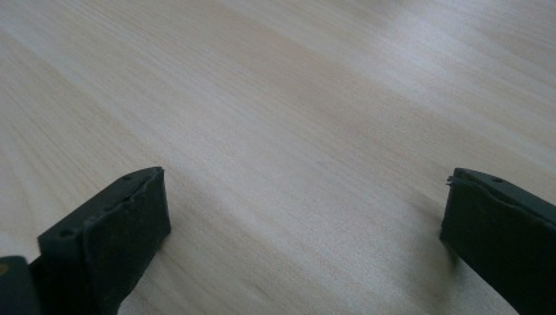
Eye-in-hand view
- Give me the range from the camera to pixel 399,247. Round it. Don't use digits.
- four inches
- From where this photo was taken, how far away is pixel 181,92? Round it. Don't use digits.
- five inches
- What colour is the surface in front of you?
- It is a light beige with a wood grain.
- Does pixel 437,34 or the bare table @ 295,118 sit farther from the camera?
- pixel 437,34
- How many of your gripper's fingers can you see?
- Two
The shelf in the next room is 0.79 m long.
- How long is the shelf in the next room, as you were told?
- 0.79 m
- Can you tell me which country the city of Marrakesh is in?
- Morocco
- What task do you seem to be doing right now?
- No clear task is going on, as my open gripper is just over an empty surface.
